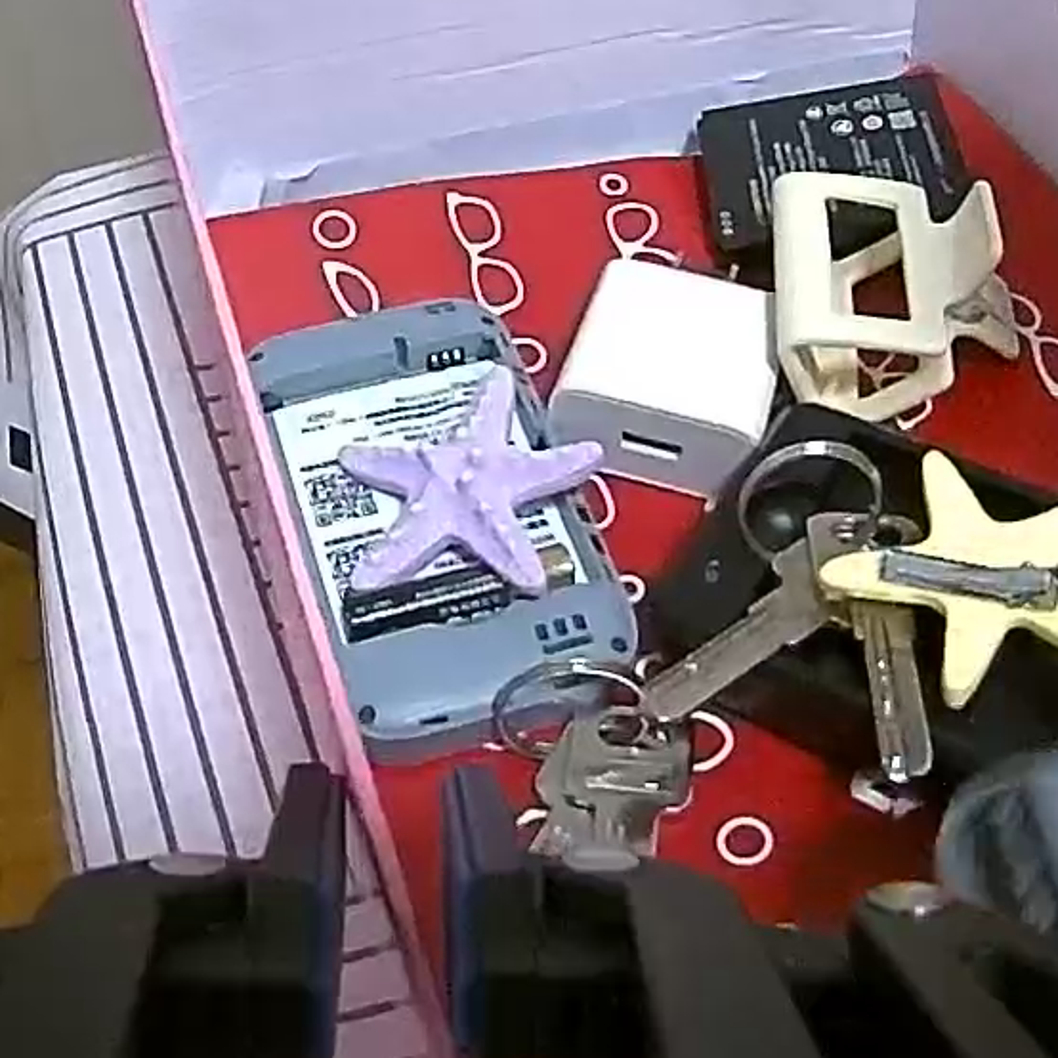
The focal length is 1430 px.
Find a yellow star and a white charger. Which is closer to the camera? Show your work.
Yellow star: pixel (995, 583), depth ~ 22.5 cm
White charger: pixel (659, 403), depth ~ 28.0 cm
Compare the depths: 22.5 < 28.0
Closer to the camera: yellow star
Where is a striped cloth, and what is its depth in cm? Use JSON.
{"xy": [113, 468], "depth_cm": 32.2}
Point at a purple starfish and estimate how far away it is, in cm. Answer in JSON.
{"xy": [461, 489], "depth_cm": 27.1}
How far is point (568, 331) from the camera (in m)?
0.320
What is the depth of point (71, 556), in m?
0.310
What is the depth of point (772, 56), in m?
0.349
